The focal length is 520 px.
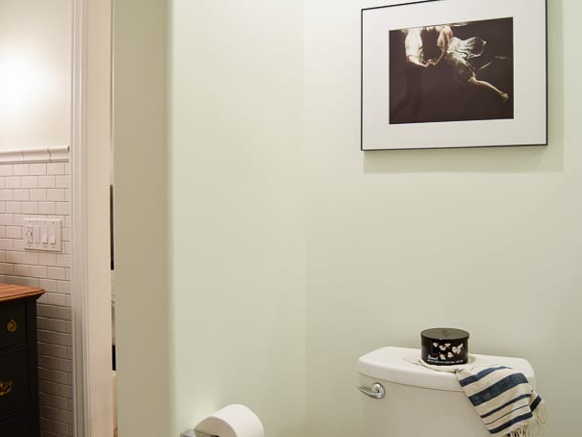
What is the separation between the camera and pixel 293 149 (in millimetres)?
1671

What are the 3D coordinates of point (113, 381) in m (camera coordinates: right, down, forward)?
(-0.77, 0.71, 2.28)

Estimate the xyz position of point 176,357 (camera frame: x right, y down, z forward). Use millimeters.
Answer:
(-242, 295, 1112)

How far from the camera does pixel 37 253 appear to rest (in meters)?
2.23

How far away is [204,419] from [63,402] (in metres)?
1.31

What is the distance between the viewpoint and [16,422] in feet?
6.70

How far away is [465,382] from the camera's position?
1232 millimetres

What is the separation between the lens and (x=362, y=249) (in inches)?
64.9

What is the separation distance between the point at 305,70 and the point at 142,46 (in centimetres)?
72

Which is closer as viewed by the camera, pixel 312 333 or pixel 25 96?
pixel 312 333

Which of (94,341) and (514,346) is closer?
(514,346)

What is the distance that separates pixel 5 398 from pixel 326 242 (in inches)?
53.7

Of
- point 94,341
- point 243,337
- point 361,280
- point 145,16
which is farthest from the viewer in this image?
point 94,341

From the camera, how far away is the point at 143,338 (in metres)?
1.13

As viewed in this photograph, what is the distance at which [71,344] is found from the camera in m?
2.15

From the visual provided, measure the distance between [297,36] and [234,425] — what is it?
1.19 metres

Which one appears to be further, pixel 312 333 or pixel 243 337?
pixel 312 333

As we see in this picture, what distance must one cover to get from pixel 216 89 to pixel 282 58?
0.41 meters

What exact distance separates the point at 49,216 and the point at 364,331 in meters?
1.40

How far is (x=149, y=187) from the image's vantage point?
1116 mm

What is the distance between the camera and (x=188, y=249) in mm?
1154

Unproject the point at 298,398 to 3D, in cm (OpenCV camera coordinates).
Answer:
(3, 58, 168)

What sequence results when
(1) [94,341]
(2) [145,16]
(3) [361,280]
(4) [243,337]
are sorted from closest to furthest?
(2) [145,16] < (4) [243,337] < (3) [361,280] < (1) [94,341]
